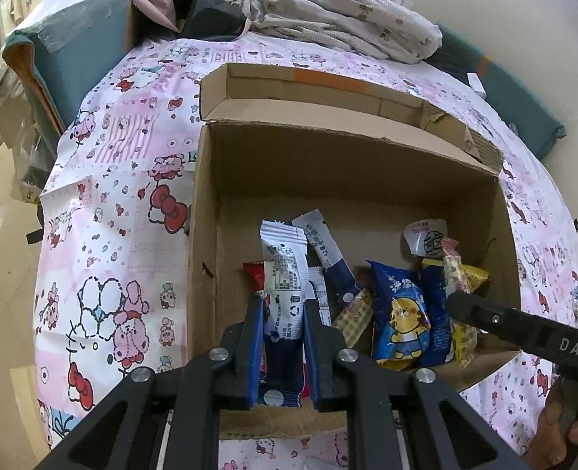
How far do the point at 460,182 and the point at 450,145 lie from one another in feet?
0.199

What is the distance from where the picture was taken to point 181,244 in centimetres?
24.0

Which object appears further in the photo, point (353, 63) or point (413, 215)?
point (353, 63)

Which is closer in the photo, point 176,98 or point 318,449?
point 318,449

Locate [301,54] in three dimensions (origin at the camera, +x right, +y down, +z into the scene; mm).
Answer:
(38, -501, 583)

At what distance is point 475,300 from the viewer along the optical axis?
0.126 metres

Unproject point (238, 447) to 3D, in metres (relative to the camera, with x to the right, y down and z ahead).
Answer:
(-0.041, 0.178, 0.156)

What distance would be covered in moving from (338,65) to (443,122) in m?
0.399

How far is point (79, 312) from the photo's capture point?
18.0 centimetres

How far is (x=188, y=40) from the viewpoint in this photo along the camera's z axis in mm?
523

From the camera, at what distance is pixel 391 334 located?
194 mm

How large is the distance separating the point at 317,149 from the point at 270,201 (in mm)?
84

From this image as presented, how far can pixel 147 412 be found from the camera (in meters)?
0.051

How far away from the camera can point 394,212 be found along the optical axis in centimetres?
27.0

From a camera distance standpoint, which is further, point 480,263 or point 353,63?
point 353,63

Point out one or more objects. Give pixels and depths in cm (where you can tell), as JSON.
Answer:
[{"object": "open cardboard box", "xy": [205, 207]}, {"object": "blue cartoon packet", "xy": [402, 315], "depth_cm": 20.3}, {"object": "teal cushion", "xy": [80, 45]}, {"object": "cloth", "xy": [113, 245], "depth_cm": 22.4}]

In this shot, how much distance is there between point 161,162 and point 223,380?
0.979 feet

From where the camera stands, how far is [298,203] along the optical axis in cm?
24.9
